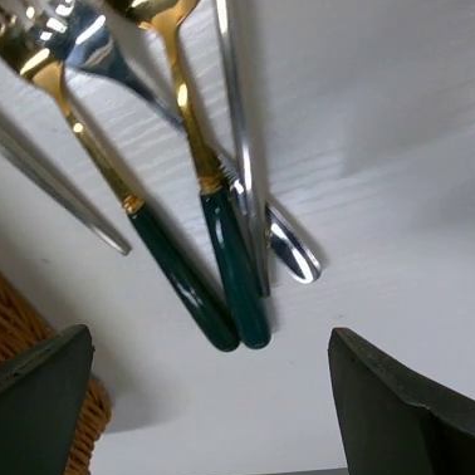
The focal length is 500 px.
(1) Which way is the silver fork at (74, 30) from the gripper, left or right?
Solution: Left
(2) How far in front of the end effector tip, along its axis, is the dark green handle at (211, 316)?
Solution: Approx. 4.9 centimeters
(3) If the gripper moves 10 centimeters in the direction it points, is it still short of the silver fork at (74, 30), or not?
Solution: No
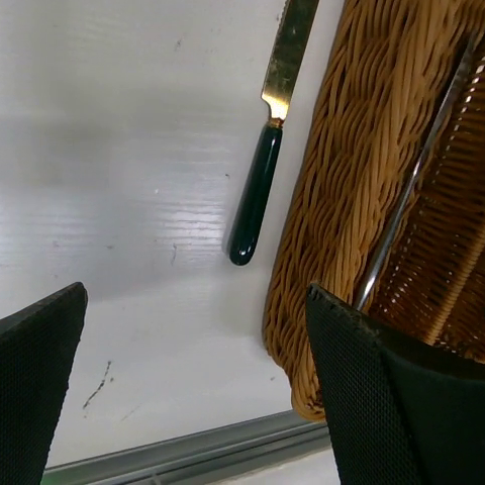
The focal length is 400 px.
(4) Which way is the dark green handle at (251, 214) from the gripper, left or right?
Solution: Right
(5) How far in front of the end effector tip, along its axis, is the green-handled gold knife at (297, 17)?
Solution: Approx. 12.1 centimeters
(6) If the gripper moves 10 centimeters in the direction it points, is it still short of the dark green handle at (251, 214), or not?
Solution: No
